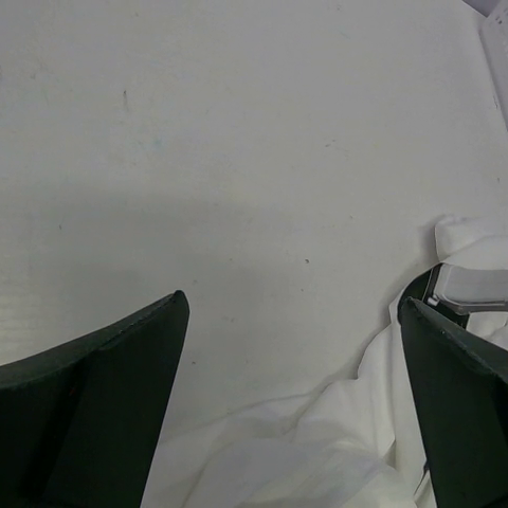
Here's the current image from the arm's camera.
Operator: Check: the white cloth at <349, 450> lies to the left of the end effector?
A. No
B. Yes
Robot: A
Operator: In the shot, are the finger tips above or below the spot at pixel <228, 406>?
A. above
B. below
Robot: A
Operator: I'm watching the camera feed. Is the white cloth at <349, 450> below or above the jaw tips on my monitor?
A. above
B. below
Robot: B
